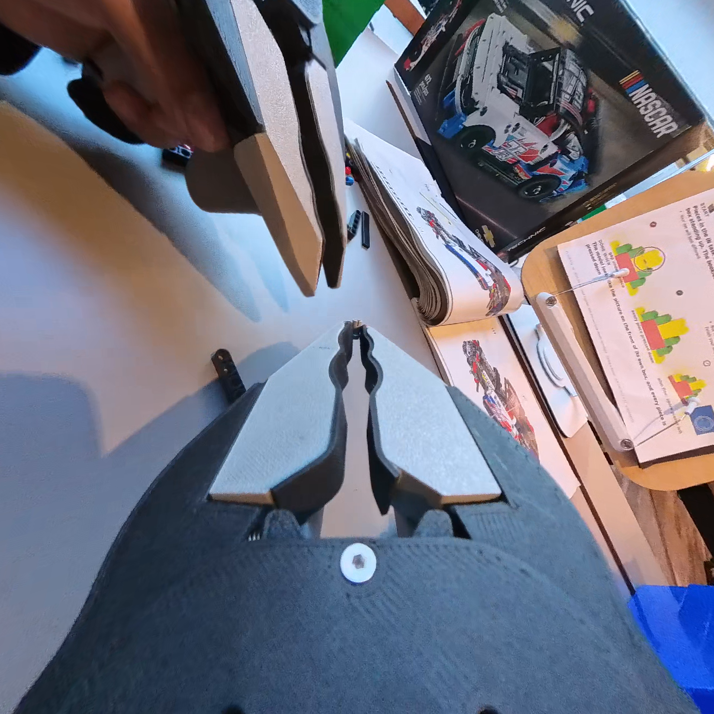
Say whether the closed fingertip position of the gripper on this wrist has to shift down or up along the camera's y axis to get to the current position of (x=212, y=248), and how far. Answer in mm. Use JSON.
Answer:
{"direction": "up", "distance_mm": 54}

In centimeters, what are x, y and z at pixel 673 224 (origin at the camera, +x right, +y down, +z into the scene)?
(37.1, -15.5, 35.2)

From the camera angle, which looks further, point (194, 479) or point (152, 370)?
point (152, 370)

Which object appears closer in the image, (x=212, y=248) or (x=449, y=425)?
(x=449, y=425)

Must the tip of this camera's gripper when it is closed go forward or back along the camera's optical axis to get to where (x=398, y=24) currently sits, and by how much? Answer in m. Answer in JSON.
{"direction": "forward", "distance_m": 0.564}

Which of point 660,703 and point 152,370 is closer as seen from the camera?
point 660,703

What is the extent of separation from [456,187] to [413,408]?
56.4 cm

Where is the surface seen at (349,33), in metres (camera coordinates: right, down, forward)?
(-0.009, -0.396, 0.366)

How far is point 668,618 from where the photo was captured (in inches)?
12.06

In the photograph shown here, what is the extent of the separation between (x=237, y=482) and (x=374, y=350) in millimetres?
66

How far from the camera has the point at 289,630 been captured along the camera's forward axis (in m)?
0.043

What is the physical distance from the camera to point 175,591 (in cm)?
4.6

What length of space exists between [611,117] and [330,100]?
44.1 cm

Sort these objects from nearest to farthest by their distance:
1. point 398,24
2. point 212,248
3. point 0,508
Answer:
point 0,508 → point 212,248 → point 398,24

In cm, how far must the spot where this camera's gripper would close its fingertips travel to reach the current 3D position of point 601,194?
46.1

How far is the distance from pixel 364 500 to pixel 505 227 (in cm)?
47.1

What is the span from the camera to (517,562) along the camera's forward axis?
0.050 metres

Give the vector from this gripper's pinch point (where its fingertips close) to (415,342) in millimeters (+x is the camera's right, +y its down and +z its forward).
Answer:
(57, 0, 138)

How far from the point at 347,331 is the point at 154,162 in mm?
173

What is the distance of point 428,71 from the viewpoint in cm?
54.9

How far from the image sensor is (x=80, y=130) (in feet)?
0.540

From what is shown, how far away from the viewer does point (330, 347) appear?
114mm

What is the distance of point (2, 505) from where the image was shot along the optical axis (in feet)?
0.331

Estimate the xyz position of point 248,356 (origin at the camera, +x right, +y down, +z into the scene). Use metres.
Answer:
(-0.064, 0.000, 0.178)

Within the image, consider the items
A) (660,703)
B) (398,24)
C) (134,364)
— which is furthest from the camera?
(398,24)

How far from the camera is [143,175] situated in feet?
0.585

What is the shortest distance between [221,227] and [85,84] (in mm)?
83
